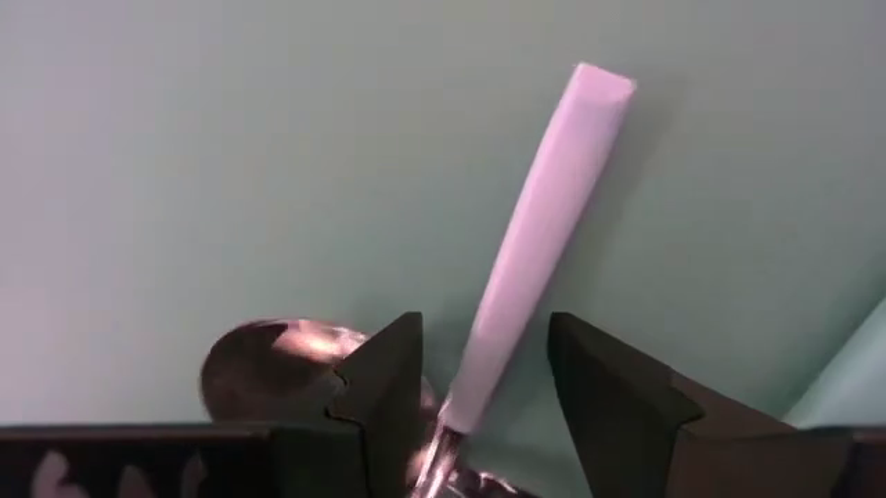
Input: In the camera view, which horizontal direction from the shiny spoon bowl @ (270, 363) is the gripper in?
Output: right
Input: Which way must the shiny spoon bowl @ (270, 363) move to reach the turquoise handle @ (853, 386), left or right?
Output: right
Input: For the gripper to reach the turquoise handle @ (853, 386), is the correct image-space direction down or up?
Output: down
